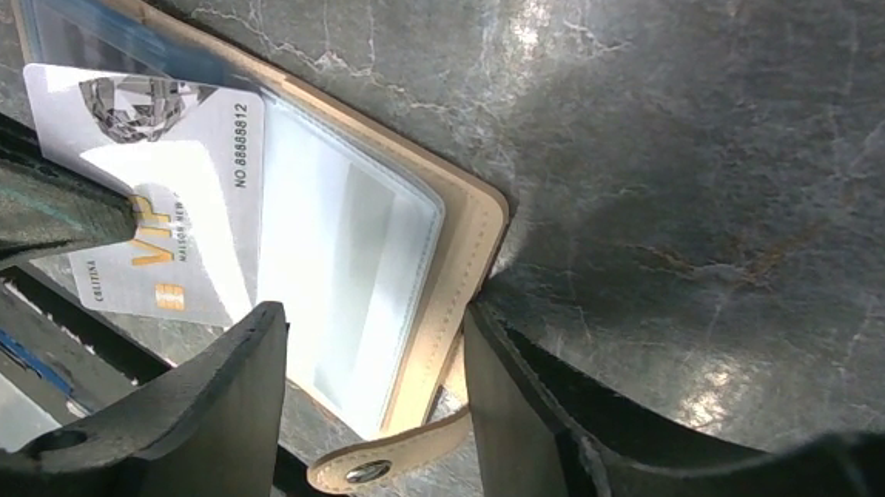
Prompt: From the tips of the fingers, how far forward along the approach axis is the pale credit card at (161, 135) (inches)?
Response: 1.6

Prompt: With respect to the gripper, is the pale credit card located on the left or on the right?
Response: left

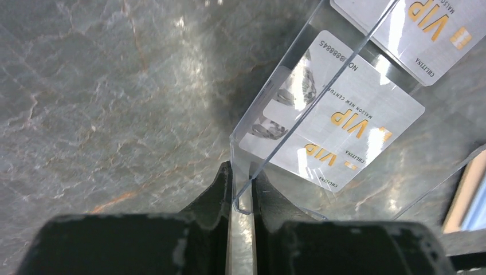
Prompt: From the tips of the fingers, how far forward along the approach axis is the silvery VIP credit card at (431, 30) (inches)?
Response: 2.0

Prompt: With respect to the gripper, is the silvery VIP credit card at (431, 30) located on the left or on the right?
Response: right

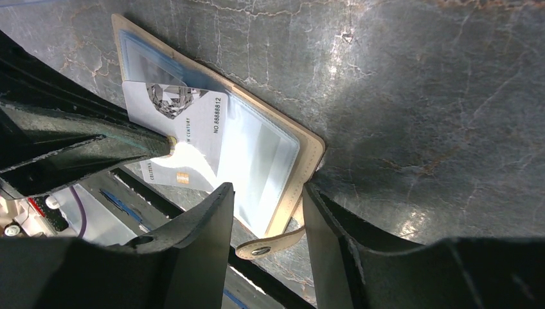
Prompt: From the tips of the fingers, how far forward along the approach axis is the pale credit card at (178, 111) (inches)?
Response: 1.4

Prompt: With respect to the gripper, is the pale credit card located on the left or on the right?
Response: left

